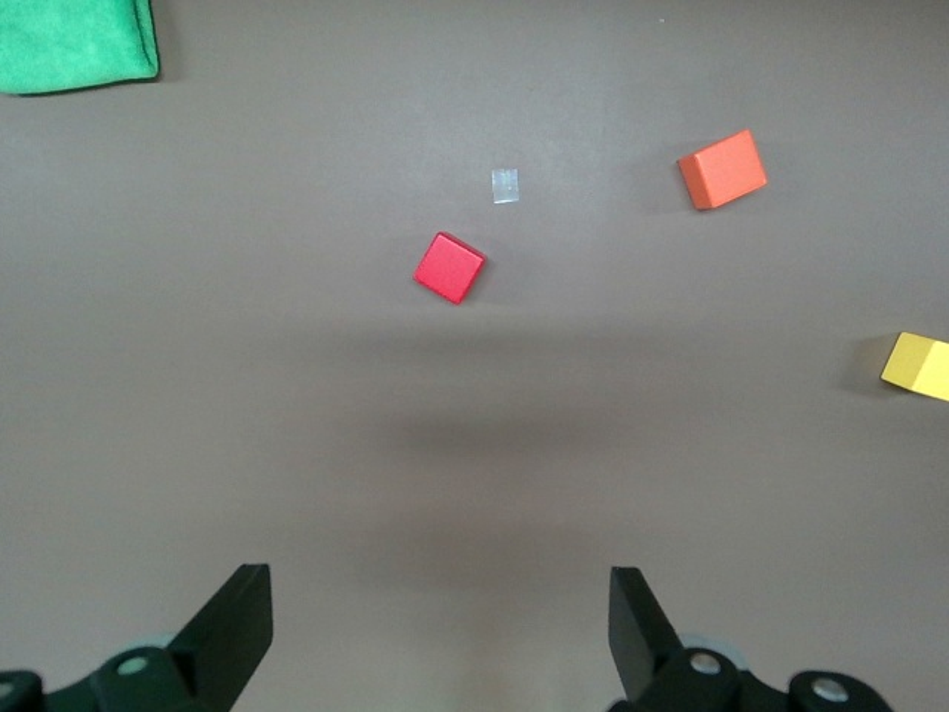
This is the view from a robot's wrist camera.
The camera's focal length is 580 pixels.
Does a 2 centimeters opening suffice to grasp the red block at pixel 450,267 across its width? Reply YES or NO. NO
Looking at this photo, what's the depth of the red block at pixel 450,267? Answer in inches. I'd estimate 20.2 inches.
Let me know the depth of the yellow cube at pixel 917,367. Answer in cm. Around 53.1 centimeters.
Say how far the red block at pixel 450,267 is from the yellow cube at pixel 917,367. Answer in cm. Roughly 44.3 centimeters.
